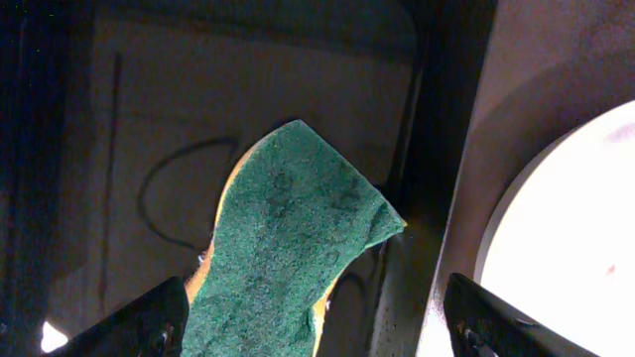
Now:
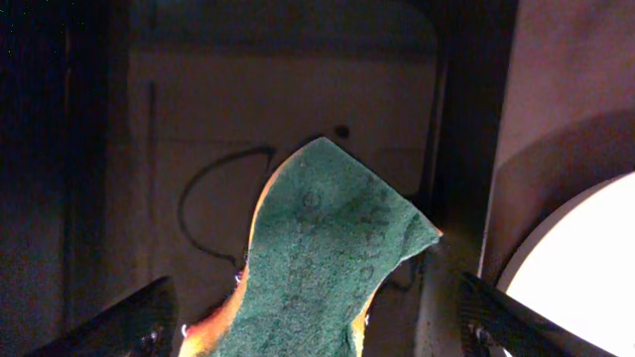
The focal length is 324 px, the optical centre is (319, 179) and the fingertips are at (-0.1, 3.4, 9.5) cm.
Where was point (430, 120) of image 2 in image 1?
[403, 117]
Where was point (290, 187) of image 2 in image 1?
[262, 168]
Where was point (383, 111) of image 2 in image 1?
[358, 105]
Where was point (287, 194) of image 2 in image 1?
[258, 174]
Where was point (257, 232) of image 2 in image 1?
[225, 210]
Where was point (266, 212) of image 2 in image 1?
[236, 191]
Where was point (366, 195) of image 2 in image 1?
[337, 181]
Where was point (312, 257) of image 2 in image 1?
[279, 239]
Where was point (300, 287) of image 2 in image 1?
[264, 268]
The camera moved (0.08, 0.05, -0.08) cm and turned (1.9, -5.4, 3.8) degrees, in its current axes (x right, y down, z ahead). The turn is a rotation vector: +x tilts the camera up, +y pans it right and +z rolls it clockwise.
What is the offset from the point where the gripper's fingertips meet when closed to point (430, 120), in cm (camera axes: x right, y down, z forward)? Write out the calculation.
In image 1: (403, 117)
Lens distortion: small
Without the rotation = (403, 117) rotated by (-1.9, 5.4, -3.8) degrees = (432, 120)
Shift in x = 432 - 430 = 2 px, too small to triangulate
Depth by eye ≈ 15.1 cm
Right of the camera = (x - centre x) · depth / focal length = (430 - 319) · 15.1 / 324 = 5.2 cm
Down from the camera = (y - centre y) · depth / focal length = (120 - 179) · 15.1 / 324 = -2.7 cm
Offset = (right, down, depth) - fingertips = (5.2, -2.7, 15.1) - (-0.1, 3.4, 9.5) = (5.3, -6.1, 5.6) cm
Would closing now pinch that exact spot? no
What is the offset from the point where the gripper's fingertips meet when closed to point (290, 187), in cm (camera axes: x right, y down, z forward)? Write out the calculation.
In image 1: (262, 168)
Lens distortion: small
Without the rotation = (262, 168) rotated by (-1.9, 5.4, -3.8) degrees = (293, 182)
Shift in y = 182 - 187 = -5 px, too small to triangulate
Depth by eye ≈ 13.1 cm
Right of the camera = (x - centre x) · depth / focal length = (290 - 319) · 13.1 / 324 = -1.2 cm
Down from the camera = (y - centre y) · depth / focal length = (187 - 179) · 13.1 / 324 = 0.3 cm
Offset = (right, down, depth) - fingertips = (-1.2, 0.3, 13.1) - (-0.1, 3.4, 9.5) = (-1.1, -3.1, 3.6) cm
Would closing now pinch that exact spot? no
